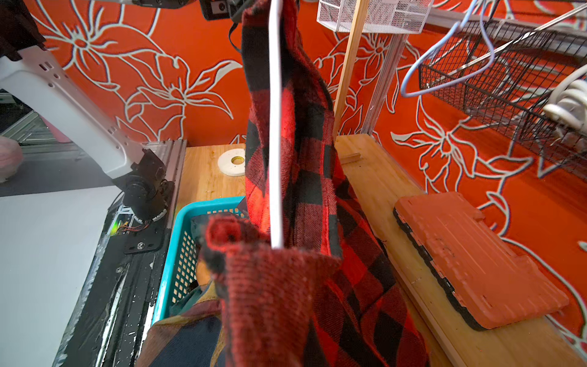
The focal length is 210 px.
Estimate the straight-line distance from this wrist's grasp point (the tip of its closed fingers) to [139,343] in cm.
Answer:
38.4

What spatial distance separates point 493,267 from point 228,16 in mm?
596

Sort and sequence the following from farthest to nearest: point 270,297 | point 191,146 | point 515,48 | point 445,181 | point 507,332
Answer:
point 191,146 > point 445,181 > point 515,48 > point 507,332 > point 270,297

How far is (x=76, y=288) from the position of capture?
375mm

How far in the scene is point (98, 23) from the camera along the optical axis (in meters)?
0.505

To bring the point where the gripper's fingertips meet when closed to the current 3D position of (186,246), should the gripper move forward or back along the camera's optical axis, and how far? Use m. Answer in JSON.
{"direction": "forward", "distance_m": 0.262}

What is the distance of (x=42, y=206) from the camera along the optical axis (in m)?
0.492

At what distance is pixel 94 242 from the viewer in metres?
0.440

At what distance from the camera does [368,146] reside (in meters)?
0.796

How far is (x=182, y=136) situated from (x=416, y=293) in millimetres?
790

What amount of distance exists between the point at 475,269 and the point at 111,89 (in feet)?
3.222

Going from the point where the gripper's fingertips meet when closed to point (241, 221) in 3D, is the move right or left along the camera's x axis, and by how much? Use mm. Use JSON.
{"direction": "left", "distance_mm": 16}

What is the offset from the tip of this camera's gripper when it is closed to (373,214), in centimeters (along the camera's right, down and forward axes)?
(23.1, 3.9, 45.7)

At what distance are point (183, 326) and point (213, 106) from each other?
617 mm

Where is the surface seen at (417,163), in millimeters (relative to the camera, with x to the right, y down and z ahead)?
(433, -49, 684)

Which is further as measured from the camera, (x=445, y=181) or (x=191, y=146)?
(x=191, y=146)

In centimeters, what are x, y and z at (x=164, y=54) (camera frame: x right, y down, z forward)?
(-34.2, -32.3, 57.3)

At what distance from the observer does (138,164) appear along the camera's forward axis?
385mm

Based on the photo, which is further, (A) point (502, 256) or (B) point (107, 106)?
(B) point (107, 106)

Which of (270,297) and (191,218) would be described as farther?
(191,218)

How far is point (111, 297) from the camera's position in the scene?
0.365 m

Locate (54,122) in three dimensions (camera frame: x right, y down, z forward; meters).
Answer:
(-0.351, -0.079, 0.310)

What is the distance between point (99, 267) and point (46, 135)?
600 millimetres

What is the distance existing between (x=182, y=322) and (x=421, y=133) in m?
0.753

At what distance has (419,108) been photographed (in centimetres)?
65.8

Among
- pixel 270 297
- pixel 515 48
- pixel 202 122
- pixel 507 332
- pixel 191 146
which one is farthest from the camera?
pixel 191 146

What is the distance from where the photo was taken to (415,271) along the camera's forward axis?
44.7 cm
